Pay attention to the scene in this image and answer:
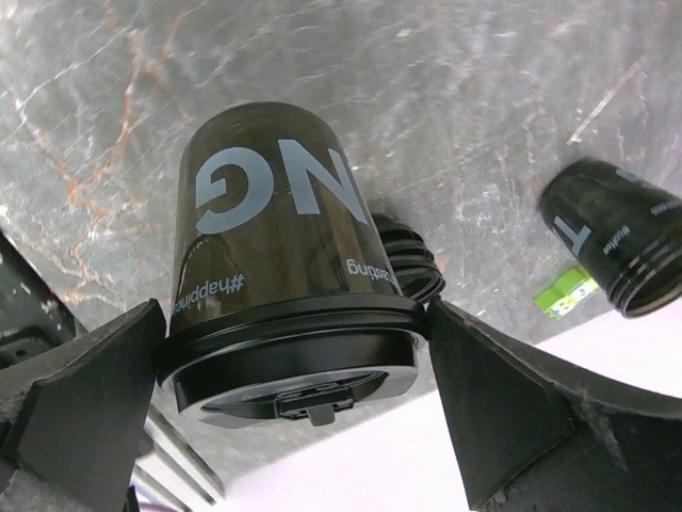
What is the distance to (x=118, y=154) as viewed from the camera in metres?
0.21

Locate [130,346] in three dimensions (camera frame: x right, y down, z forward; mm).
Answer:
(-55, 23, 115)

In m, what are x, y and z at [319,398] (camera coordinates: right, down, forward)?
(-0.007, 0.043, 0.139)

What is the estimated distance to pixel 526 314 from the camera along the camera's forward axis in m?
0.55

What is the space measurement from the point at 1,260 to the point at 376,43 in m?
0.23

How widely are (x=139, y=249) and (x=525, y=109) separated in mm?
263

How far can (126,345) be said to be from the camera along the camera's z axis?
0.367ft

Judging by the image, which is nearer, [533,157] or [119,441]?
[119,441]

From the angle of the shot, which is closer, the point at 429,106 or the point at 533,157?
the point at 429,106

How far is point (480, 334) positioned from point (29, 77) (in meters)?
0.20

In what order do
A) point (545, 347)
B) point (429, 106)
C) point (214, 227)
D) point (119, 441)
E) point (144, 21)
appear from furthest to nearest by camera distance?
point (545, 347)
point (429, 106)
point (144, 21)
point (214, 227)
point (119, 441)

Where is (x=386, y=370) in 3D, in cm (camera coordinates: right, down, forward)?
(1.2, 3.1, 12.5)

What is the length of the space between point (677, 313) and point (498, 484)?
74.7cm

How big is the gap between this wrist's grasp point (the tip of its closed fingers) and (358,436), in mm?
501

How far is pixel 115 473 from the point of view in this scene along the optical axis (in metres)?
0.10

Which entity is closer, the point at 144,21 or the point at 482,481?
the point at 482,481

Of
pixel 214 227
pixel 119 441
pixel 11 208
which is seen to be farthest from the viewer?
pixel 11 208

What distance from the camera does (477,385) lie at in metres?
0.11

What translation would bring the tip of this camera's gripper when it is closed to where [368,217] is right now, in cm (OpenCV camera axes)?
(2.4, -3.0, 0.4)

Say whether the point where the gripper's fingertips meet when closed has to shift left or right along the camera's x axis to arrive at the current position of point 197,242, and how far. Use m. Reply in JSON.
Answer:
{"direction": "left", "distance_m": 0.027}

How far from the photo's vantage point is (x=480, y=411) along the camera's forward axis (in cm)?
10.9

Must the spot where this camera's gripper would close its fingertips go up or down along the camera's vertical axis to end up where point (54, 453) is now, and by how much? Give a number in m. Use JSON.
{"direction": "down", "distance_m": 0.019}

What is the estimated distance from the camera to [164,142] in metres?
0.22

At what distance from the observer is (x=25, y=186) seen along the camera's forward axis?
20.5 cm

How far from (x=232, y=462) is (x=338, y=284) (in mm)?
463

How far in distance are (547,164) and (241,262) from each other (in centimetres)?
31.5

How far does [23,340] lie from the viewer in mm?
258
